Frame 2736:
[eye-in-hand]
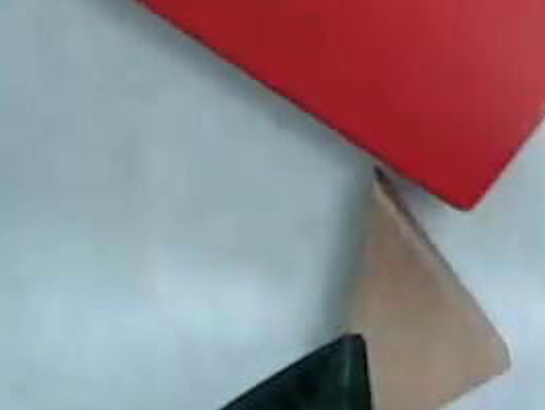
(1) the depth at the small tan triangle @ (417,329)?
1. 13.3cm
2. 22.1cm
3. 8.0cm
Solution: 1
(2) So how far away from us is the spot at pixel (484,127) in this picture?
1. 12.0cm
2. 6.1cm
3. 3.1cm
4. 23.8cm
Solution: 1
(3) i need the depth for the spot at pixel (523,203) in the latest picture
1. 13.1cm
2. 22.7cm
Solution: 1
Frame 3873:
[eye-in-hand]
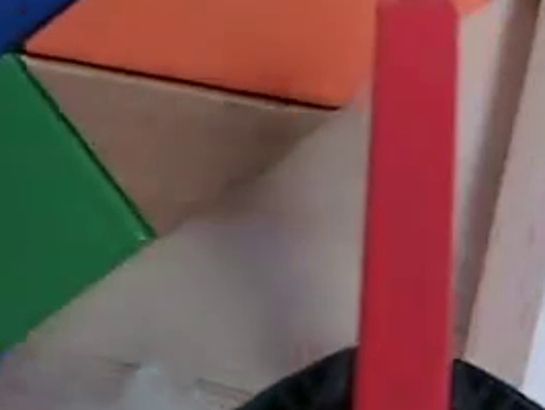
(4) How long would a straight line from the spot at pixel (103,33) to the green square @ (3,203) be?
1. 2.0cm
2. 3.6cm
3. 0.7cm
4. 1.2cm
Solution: 2
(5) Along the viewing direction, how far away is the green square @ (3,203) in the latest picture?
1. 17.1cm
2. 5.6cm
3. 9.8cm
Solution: 1
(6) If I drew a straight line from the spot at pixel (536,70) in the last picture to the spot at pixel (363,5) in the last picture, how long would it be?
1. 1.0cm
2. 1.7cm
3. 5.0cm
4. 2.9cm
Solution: 4
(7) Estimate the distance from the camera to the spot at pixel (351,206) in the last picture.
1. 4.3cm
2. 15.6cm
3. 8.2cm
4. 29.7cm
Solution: 2
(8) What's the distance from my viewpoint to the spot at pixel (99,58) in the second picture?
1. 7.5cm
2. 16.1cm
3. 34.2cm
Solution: 2
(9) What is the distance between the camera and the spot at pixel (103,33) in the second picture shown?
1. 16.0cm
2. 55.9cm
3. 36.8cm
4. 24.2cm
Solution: 1
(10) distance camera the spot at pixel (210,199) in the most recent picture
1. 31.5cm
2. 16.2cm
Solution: 2
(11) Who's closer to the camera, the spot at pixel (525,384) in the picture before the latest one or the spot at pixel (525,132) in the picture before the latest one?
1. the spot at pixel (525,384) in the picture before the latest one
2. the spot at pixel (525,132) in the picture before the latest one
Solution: 2
